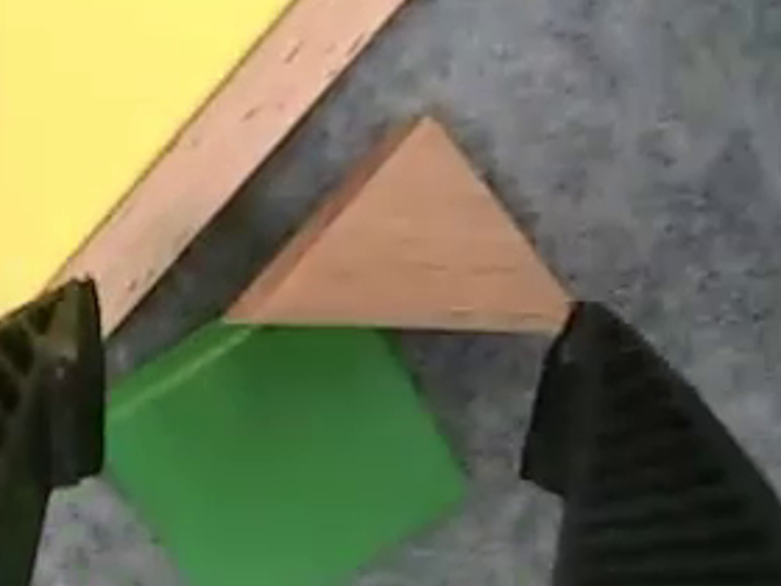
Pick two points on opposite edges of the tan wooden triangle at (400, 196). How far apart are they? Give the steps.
Real size ≈ 2.2 cm
Opposite edges: (397, 324), (403, 126)
Size in pixels = √((403 - 397)² + (324 - 126)²) = 198 px
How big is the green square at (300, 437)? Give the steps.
Real size ≈ 3.4 cm
Opposite edges: (158, 532), (404, 368)
Size in pixels = √((404 - 158)² + (532 - 368)²) = 296 px
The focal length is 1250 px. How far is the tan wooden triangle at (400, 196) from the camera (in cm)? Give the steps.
Depth = focal length · real size / size in pixels = 1250 · 2.2 / 198 = 13.9 cm
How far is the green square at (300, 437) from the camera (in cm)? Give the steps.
Depth = focal length · real size / size in pixels = 1250 · 3.4 / 296 = 14.4 cm
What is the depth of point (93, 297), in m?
0.12
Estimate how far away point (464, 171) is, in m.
0.14
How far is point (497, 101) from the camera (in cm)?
15.1
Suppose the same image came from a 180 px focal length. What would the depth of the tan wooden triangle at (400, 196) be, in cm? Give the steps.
Depth = focal length · real size / size in pixels = 180 · 2.2 / 198 = 2.0 cm
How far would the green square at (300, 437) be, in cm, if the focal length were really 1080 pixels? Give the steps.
Depth = focal length · real size / size in pixels = 1080 · 3.4 / 296 = 12.4 cm
